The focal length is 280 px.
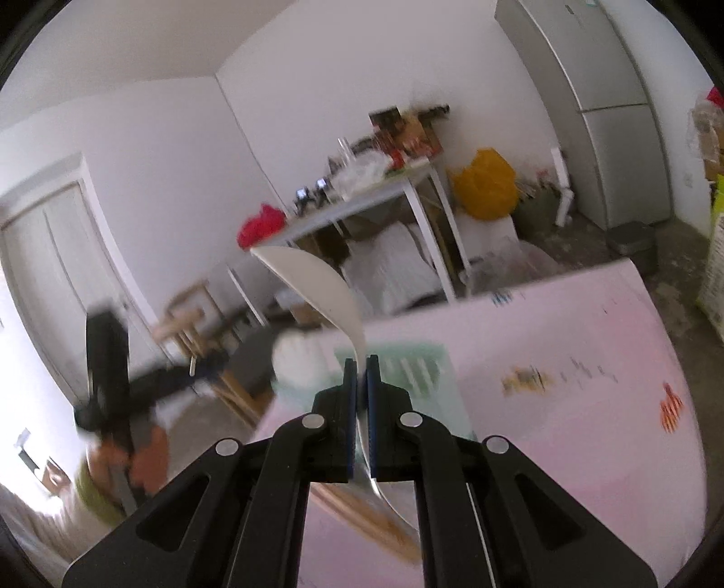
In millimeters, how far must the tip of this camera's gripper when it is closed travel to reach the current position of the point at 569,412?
273

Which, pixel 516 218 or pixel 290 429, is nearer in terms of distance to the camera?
pixel 290 429

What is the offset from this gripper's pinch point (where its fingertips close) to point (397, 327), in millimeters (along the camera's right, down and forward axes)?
(78, 21, 439)

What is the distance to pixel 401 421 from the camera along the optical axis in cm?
8.0

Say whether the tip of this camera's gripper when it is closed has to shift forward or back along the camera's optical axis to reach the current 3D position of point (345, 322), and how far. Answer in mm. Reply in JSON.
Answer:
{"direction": "back", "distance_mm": 21}

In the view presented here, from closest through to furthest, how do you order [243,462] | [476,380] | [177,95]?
[243,462]
[476,380]
[177,95]

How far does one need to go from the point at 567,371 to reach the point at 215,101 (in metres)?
3.211

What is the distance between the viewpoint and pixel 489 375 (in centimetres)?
34.5

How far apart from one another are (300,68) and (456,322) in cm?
248.7

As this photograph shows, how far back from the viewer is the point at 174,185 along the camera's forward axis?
168.8 cm

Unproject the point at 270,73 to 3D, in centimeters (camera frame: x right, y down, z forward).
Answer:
(-81.9, -209.3, 185.4)

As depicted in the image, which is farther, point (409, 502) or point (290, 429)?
point (409, 502)

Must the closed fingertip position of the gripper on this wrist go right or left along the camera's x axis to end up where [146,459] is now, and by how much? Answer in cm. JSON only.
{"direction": "left", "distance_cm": 19.8}

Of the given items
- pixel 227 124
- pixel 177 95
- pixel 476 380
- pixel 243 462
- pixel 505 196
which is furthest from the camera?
pixel 227 124

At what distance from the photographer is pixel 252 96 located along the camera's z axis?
2044 millimetres

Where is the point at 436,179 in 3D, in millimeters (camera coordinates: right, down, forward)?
(396, -610, 1289)

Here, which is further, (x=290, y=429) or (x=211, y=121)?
(x=211, y=121)

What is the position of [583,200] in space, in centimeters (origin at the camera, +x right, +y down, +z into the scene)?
(151.6, -66.9, 133.7)

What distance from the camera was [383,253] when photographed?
1.598 meters

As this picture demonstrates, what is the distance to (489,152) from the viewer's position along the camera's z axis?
4.836 ft

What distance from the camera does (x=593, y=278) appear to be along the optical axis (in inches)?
14.63

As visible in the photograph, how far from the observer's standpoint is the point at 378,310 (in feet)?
5.386

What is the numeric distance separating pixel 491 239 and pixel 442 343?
1355 mm

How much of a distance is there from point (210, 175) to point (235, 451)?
2521 mm

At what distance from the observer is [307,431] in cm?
7.5

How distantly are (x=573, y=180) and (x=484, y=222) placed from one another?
820mm

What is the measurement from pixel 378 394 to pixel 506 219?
1711 mm
